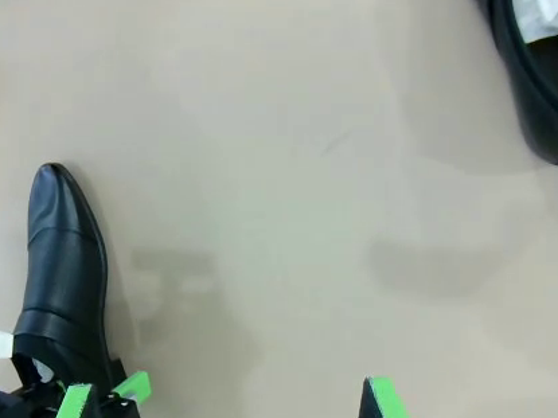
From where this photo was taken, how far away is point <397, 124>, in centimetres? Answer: 35.2 centimetres.
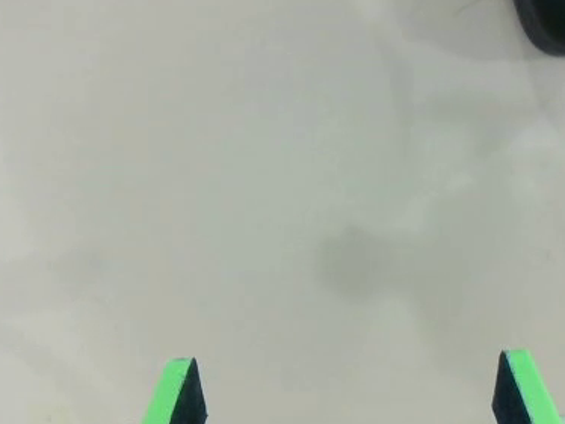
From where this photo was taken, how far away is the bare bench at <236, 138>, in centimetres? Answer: 35.6 centimetres.
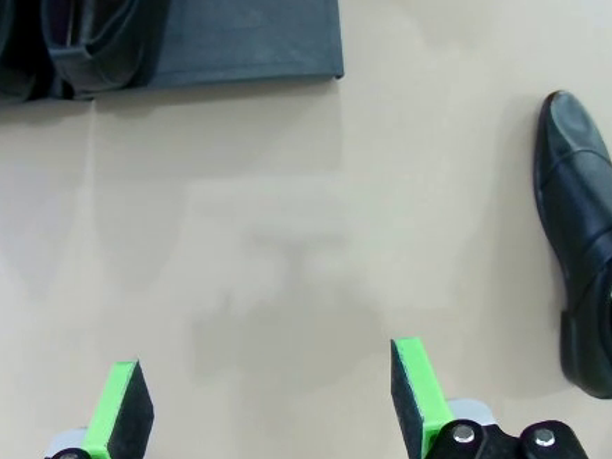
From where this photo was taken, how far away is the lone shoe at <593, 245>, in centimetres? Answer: 36.2 centimetres.
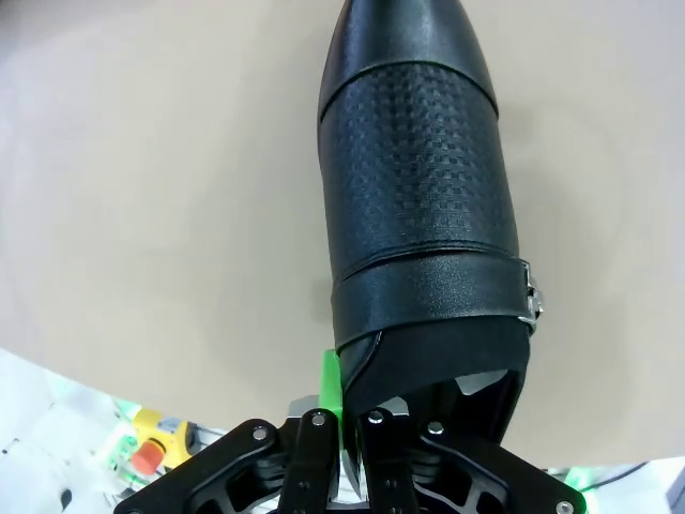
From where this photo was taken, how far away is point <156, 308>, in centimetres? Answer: 26.3 centimetres.
